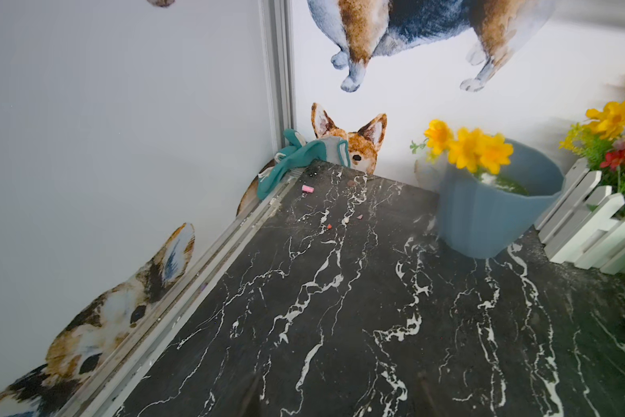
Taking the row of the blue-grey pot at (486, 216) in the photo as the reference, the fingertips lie below it.
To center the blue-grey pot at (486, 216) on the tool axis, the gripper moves 18 cm to the right and 4 cm down.
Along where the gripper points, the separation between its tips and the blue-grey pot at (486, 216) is 24 cm.
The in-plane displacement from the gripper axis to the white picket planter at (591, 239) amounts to 34 cm to the right and 8 cm down.
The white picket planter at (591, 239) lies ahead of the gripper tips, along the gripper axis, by 27 cm.
